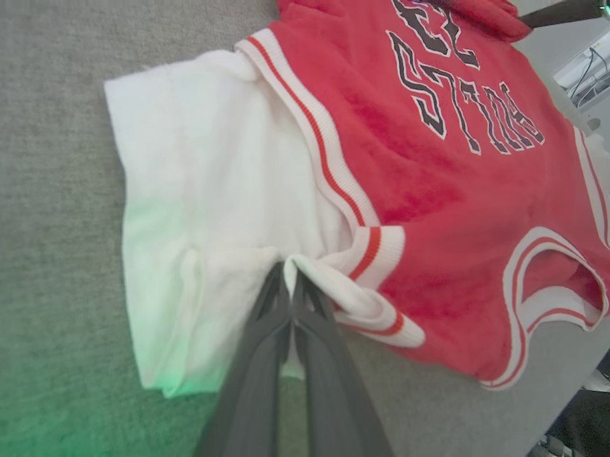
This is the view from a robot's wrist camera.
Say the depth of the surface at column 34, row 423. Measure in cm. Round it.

Roughly 7 centimeters from the viewpoint.

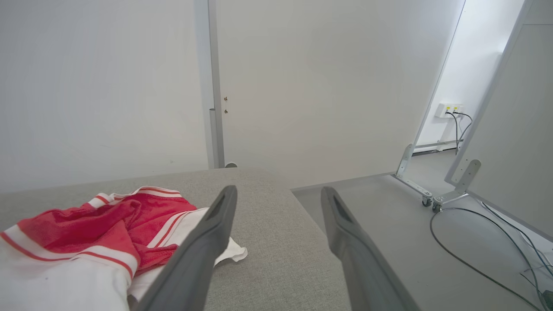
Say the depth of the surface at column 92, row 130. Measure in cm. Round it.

Roughly 52 centimeters from the viewpoint.

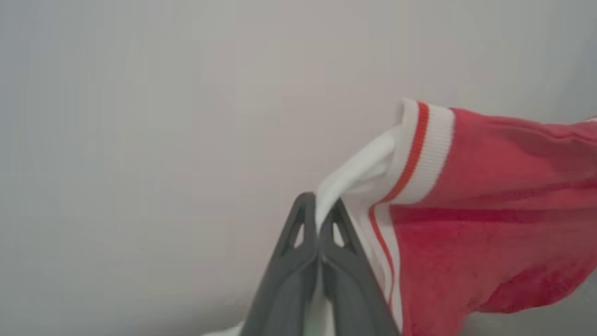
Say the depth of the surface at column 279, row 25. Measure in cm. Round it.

Roughly 30 centimeters from the viewpoint.

